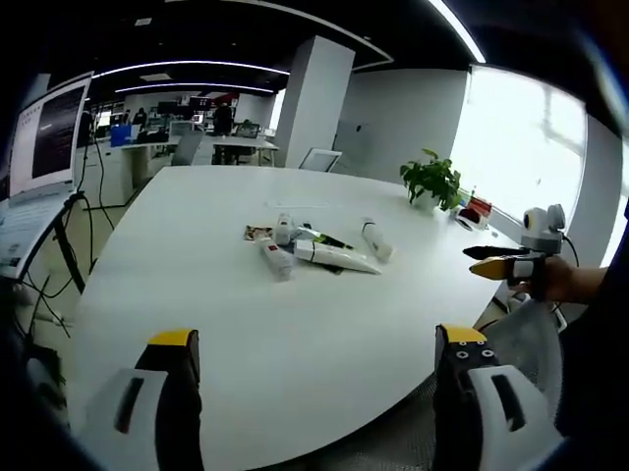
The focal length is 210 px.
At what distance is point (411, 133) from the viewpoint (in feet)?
8.340

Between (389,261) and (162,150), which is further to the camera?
(162,150)

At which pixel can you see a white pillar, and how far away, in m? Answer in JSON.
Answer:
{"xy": [313, 98], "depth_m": 2.537}

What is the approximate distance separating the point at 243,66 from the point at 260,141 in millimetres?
2960

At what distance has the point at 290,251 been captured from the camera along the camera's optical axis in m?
0.432

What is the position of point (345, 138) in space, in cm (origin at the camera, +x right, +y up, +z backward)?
(50.5, 184.0, -365.9)

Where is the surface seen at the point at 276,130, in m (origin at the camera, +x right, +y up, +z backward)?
(-0.695, 1.720, -3.051)

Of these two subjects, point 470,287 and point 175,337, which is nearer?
point 175,337

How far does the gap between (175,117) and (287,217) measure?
544.2cm

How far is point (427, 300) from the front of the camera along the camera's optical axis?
0.373 metres

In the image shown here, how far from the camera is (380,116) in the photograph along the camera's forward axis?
292.8 cm

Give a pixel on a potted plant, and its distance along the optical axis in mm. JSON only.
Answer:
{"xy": [432, 182], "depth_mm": 943}

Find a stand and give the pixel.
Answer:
[68,247]

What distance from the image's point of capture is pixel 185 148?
5.370ft

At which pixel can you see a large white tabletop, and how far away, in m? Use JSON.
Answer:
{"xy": [295, 324], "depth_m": 0.273}

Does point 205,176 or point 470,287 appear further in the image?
point 205,176

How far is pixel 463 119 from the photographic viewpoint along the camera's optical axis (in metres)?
1.867

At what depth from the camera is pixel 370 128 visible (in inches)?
123.93

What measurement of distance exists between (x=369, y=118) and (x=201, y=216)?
11.541ft

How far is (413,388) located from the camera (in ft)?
0.649

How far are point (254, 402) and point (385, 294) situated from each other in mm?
296
